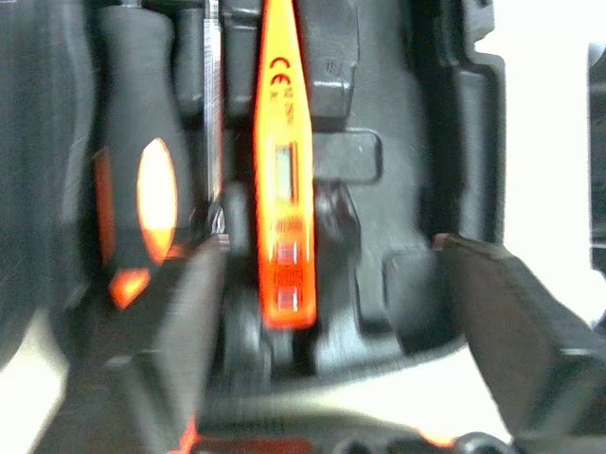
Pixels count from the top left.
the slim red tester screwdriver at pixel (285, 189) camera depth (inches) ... 4
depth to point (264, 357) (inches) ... 4
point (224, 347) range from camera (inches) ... 4
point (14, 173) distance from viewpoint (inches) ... 4
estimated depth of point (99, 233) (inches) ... 4
